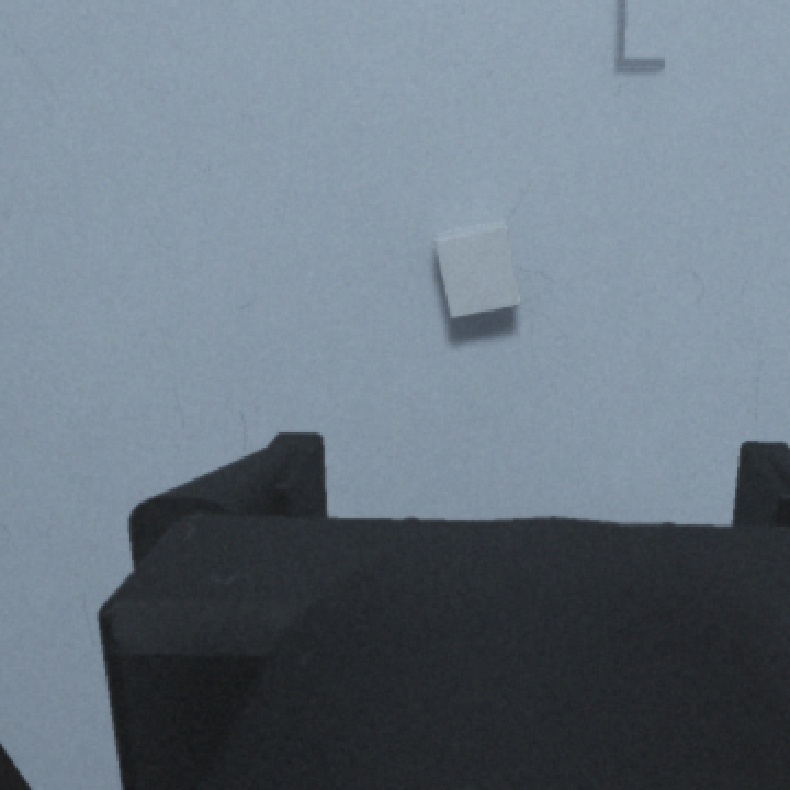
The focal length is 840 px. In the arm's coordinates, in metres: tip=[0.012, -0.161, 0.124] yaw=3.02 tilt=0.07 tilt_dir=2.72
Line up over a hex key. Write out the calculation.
Hex key: pixel (622, 44)
Spot straight below the gripper: (498, 317)
Gap right in the image ≈ 0.038 m
Gap up in the image ≈ 0.090 m
Image right, in the arm's axes = (cos(yaw), sin(yaw)) = (cos(3.02), sin(3.02)) = (-0.993, 0.121)
Image up, in the arm's axes = (-sin(yaw), cos(yaw)) = (-0.121, -0.993)
Move = gap right × image right + gap up × image up = 0.038 × (-0.993, 0.121) + 0.090 × (-0.121, -0.993) = (-0.049, -0.085) m
Goal = tip + move = (0.012, -0.161) + (-0.049, -0.085) = (-0.037, -0.246) m
Distance to move = √((-0.049)² + (-0.085)²) = 0.098 m
Lined up already (within 0.02 m)? 0.098 ≥ 0.02, so no
